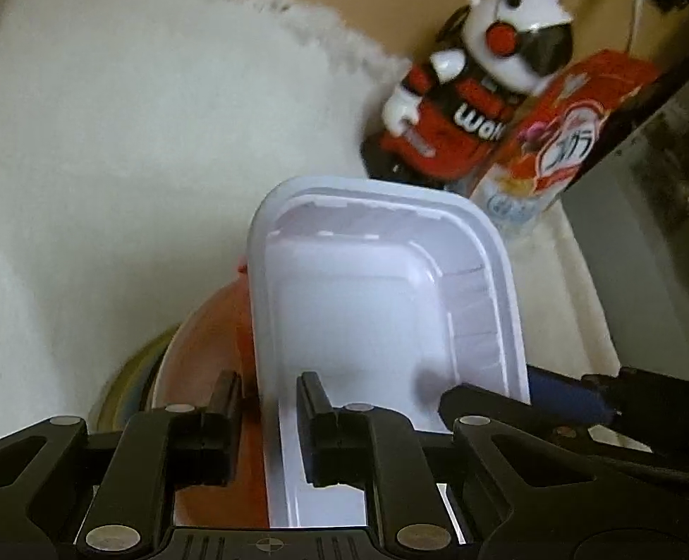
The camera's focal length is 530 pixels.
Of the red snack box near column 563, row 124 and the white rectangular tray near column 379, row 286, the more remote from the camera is the red snack box.
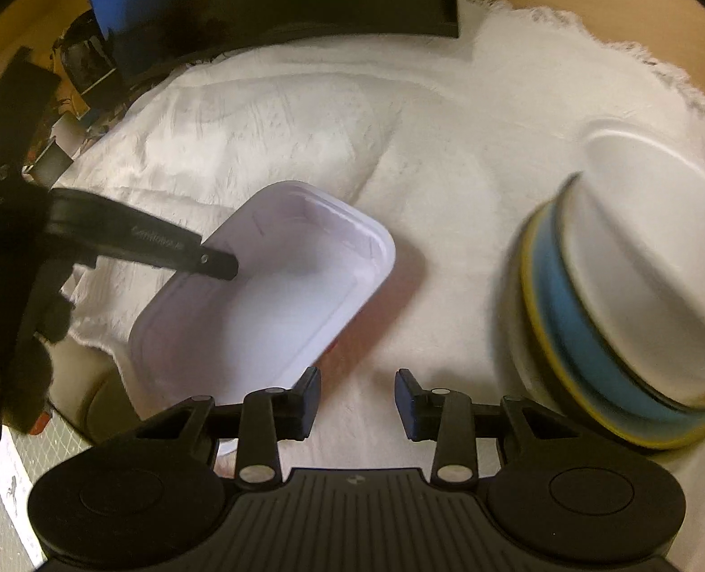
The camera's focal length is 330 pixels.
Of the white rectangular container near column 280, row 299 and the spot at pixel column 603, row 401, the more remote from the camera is the white rectangular container near column 280, row 299.
